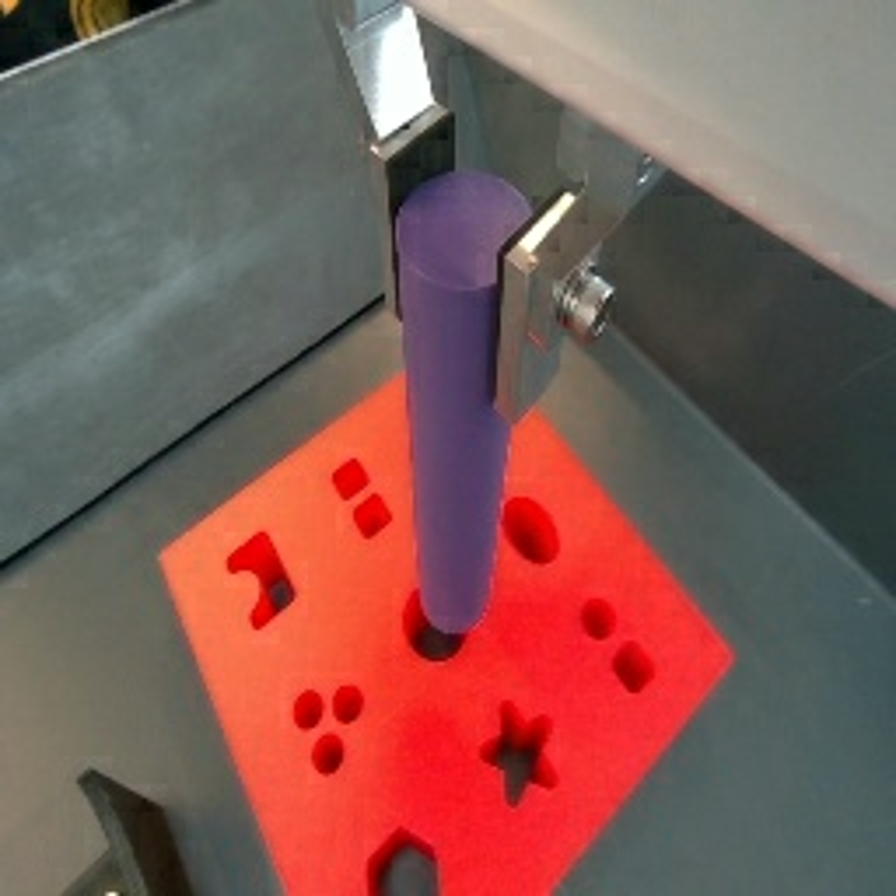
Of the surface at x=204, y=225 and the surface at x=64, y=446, the surface at x=204, y=225 is higher.
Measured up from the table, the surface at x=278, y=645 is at 5.0cm.
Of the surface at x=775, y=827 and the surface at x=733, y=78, the surface at x=733, y=78 is higher.
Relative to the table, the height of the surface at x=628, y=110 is 28.8cm.
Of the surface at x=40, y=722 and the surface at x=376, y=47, the surface at x=40, y=722 is lower.
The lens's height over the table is 32.8cm.
